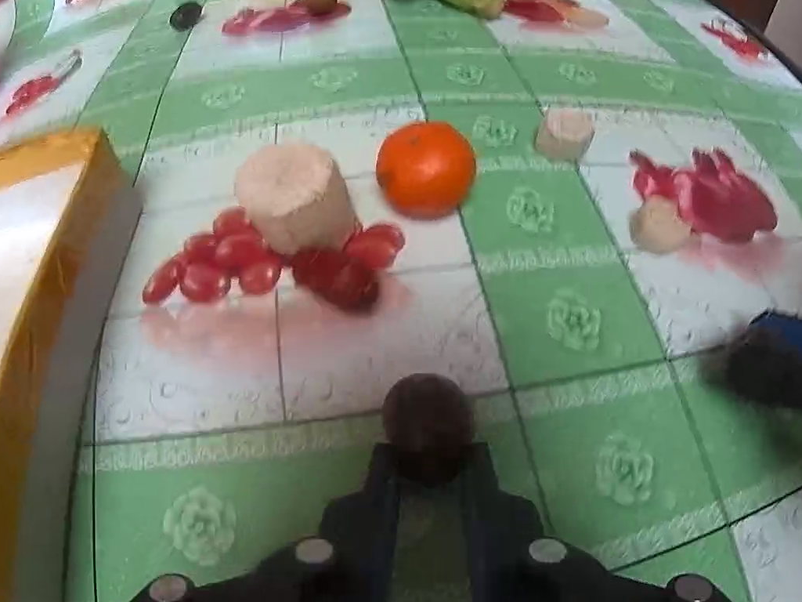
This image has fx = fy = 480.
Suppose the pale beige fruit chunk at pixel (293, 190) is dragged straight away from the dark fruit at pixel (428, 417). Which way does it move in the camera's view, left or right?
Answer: left
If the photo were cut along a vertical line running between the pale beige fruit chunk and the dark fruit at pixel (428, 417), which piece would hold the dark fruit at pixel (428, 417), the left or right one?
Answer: right
